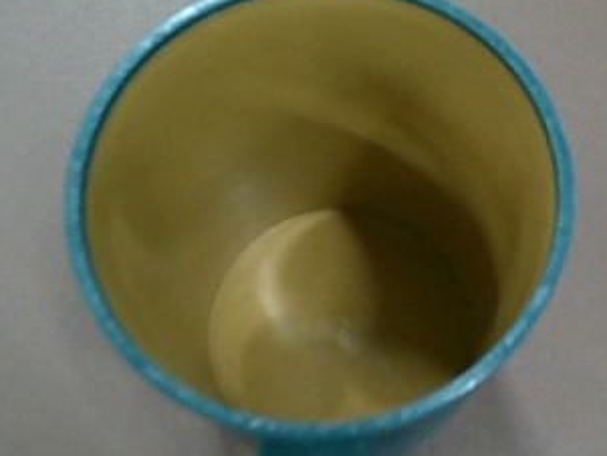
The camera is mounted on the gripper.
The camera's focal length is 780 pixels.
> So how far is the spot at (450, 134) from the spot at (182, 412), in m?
Around 0.105 metres.
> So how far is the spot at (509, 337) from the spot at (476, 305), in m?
Around 0.096 metres.
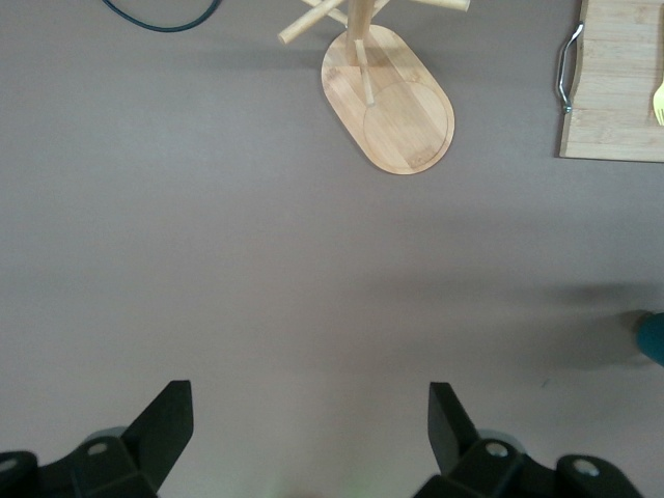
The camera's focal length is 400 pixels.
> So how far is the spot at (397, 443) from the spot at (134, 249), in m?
Around 0.530 metres.
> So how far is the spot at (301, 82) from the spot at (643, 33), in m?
Around 0.469 metres.
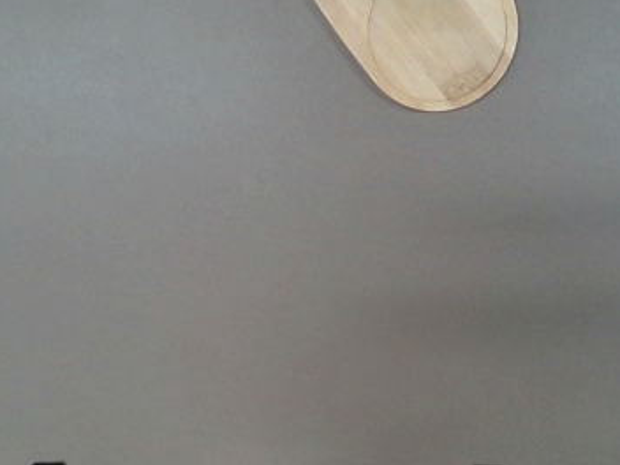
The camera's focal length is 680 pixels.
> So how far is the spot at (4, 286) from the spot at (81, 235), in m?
Around 0.091 metres.
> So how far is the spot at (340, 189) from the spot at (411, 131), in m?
Around 0.082 metres.
